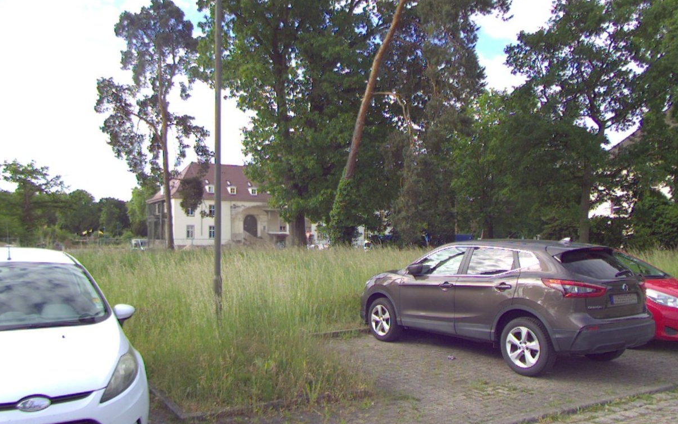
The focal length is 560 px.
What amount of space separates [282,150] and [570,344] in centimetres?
3011

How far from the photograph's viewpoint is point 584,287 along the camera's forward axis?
257 inches

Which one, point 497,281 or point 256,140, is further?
point 256,140

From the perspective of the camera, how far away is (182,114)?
47031mm

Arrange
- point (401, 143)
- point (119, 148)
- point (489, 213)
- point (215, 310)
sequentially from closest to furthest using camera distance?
point (215, 310)
point (401, 143)
point (119, 148)
point (489, 213)

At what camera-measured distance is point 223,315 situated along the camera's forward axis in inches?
242

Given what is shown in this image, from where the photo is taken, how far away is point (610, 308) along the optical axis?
670 cm

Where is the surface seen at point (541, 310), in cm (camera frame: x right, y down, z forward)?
(235, 111, 665)

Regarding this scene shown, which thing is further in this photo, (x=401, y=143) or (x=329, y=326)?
(x=401, y=143)

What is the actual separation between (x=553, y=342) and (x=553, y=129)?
99.2 ft

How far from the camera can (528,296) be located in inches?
267

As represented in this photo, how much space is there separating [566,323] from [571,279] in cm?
49

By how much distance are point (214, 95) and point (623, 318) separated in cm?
544

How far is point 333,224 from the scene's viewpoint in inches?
1278

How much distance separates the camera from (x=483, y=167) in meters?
65.0

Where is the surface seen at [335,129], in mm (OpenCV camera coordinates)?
(-265, -5038, 35511)

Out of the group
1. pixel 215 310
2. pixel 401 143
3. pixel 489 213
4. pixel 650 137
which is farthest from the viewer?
pixel 489 213

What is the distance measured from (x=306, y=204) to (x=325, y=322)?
25.5 metres

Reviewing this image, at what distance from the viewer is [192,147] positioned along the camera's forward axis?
47276mm

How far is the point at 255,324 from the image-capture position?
658cm

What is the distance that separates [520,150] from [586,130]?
4053 millimetres

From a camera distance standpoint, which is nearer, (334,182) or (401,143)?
(401,143)

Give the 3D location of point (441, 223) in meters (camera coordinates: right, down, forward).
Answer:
(10.76, 1.25, 60.12)
